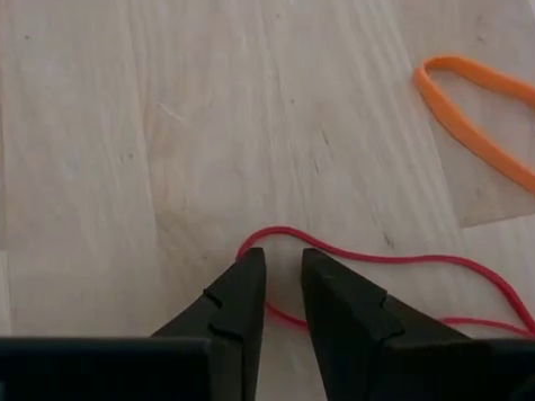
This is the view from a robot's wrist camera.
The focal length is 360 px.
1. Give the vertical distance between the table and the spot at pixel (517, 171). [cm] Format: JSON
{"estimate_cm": 0.0}
